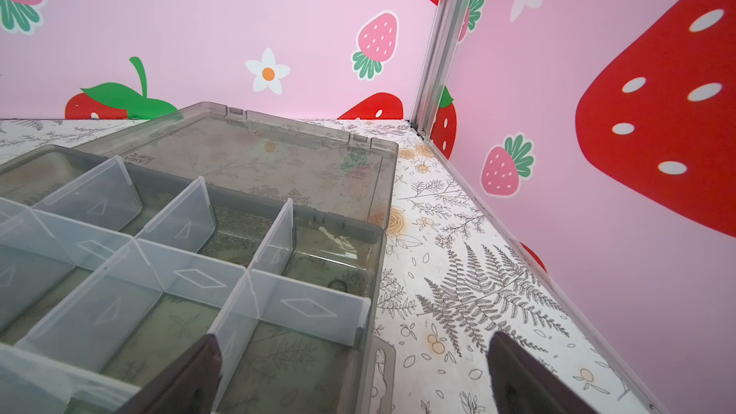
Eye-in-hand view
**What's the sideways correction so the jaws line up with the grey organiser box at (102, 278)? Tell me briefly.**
Should be 5.4 inches to the left.

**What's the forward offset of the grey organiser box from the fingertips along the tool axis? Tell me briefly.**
Something like 2.0 inches.

